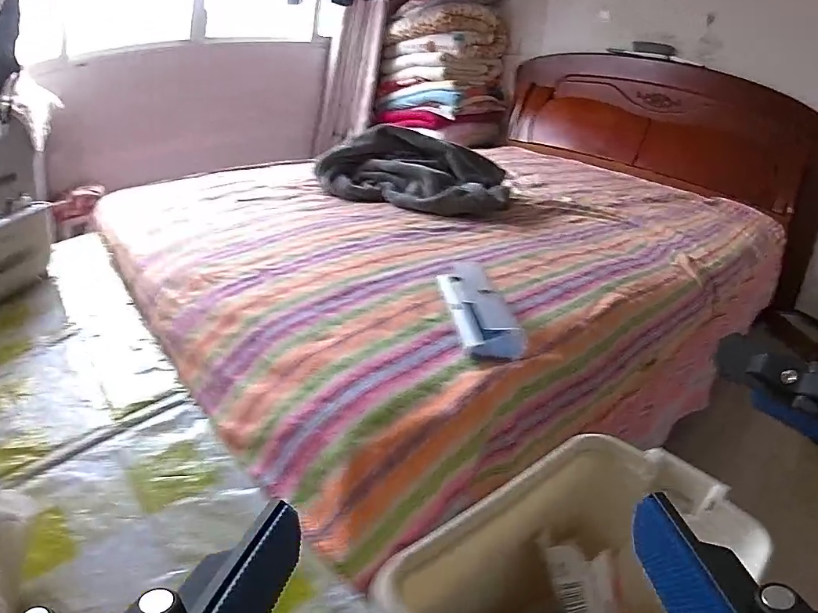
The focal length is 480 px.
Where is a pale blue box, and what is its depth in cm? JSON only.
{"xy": [478, 310], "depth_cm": 43.1}
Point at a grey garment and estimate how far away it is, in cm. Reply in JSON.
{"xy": [412, 170], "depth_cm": 91.0}
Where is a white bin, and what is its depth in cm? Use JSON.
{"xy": [443, 567], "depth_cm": 25.5}
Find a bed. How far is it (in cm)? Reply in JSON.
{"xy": [389, 326], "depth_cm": 46.1}
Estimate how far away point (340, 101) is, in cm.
248.9
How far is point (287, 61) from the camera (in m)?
2.27
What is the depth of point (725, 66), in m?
1.60
